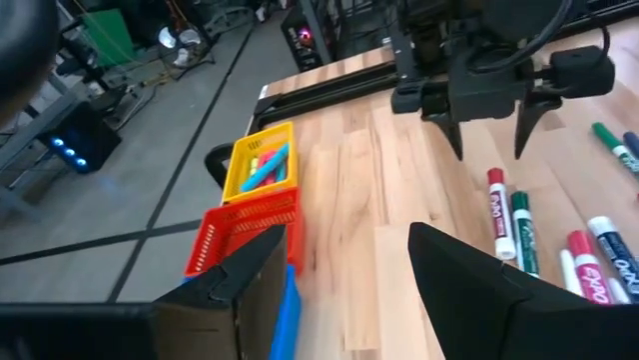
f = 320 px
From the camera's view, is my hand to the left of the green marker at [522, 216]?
Yes.
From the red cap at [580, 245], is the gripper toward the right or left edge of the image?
Left.
